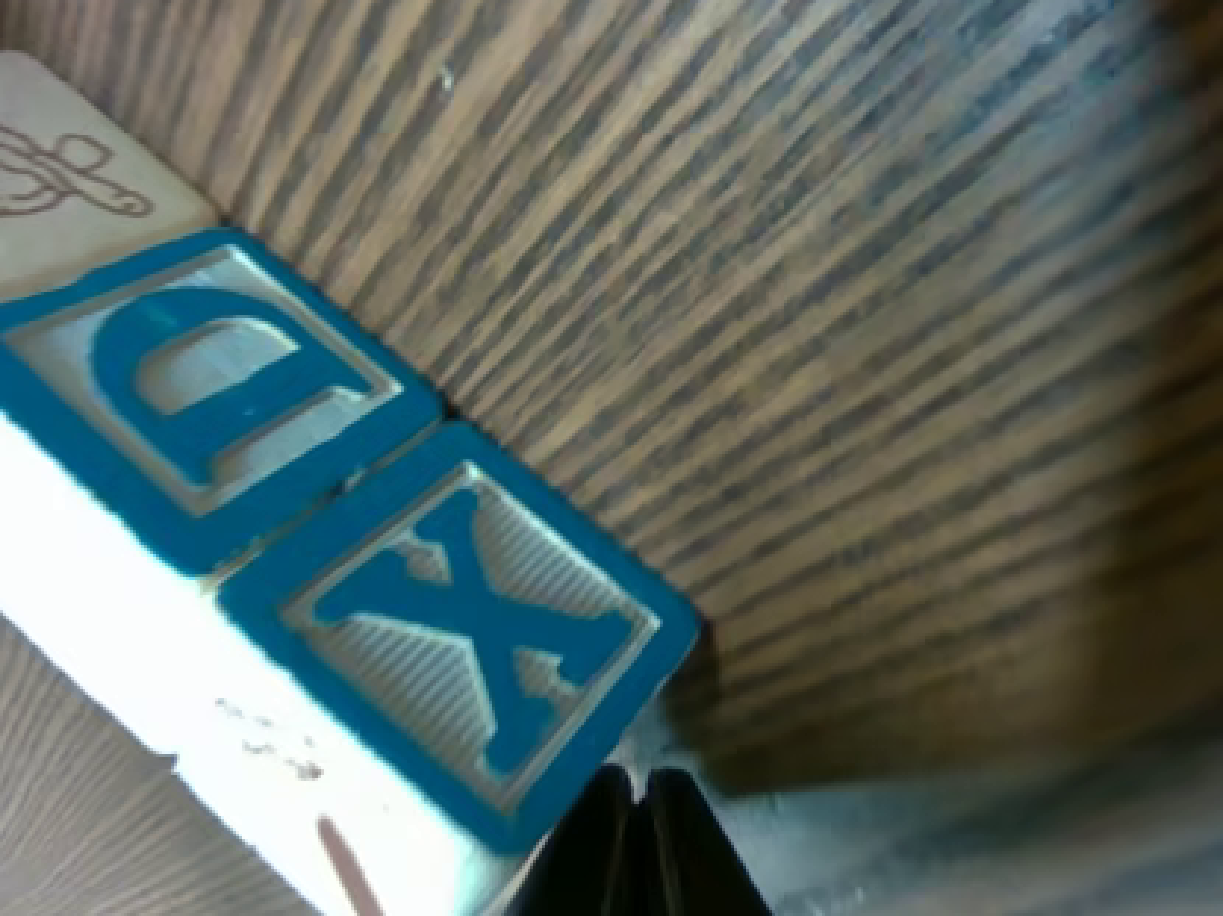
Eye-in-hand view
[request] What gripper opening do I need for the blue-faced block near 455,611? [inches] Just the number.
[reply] 1.2
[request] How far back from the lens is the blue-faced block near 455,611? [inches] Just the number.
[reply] 3.0
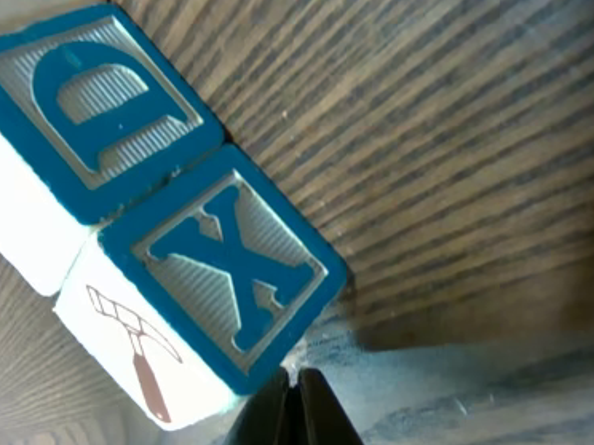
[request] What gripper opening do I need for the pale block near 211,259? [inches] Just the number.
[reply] 1.6
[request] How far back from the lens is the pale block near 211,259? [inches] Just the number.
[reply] 3.0
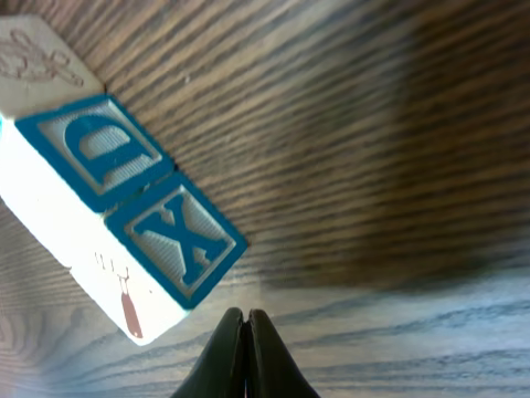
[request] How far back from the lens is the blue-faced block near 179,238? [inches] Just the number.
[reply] 3.5
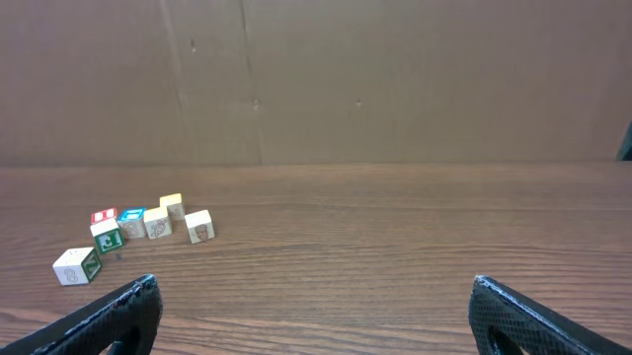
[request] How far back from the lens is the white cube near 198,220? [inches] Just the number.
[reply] 16.6
